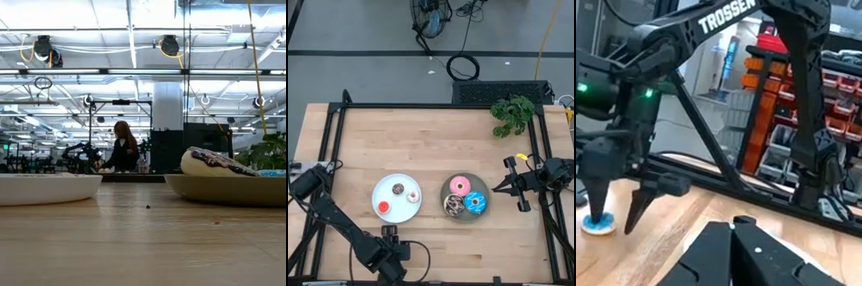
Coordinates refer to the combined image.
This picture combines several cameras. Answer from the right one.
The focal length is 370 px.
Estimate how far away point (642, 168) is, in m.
0.492
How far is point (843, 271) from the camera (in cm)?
54.2
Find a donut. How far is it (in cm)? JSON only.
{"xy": [598, 224], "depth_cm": 49.9}
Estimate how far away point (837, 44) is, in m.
2.472
